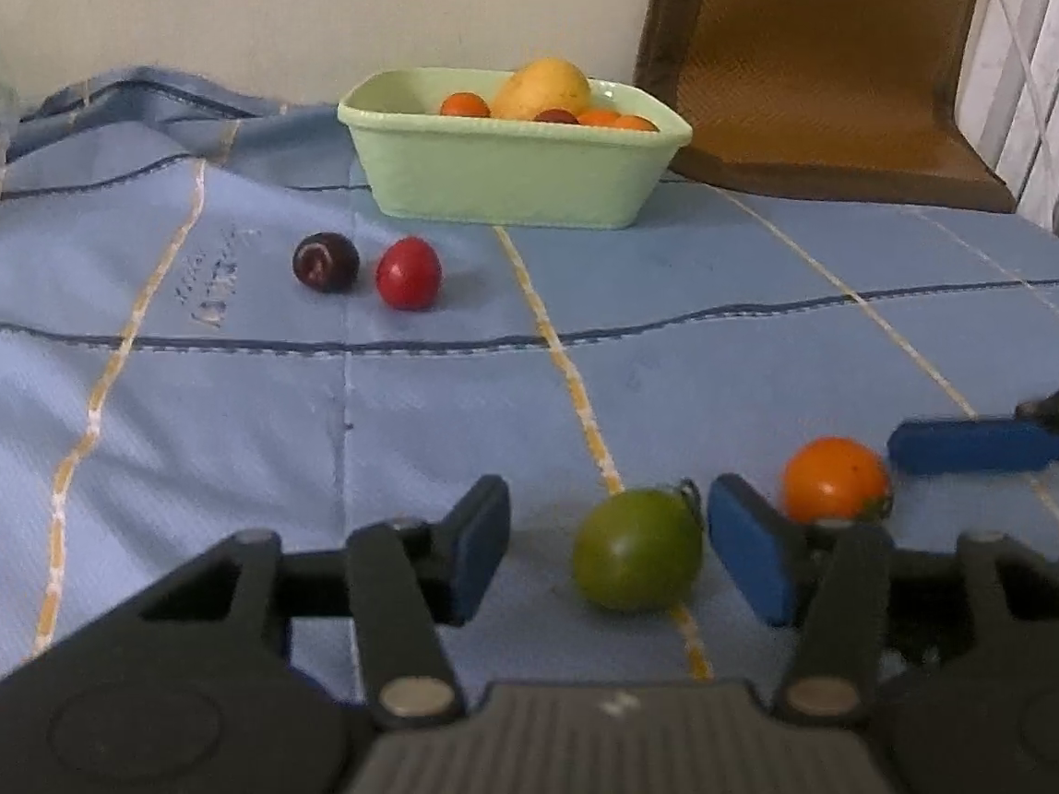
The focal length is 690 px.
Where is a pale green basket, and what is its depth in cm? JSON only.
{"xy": [446, 170], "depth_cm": 30.4}
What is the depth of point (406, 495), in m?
0.174
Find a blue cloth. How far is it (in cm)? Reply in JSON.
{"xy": [728, 332], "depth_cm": 27.3}
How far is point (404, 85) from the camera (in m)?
0.416
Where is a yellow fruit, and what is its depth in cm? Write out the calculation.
Location: (548, 82)
Endpoints: (495, 95), (587, 82)
Apparent size = √((587 − 495)² + (95 − 82)²) = 93 px
True size ≈ 5.7 cm
Distance from the camera = focal length × true size / apparent size = 690 × 5.7 / 93 = 42.3 cm
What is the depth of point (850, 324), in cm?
29.9
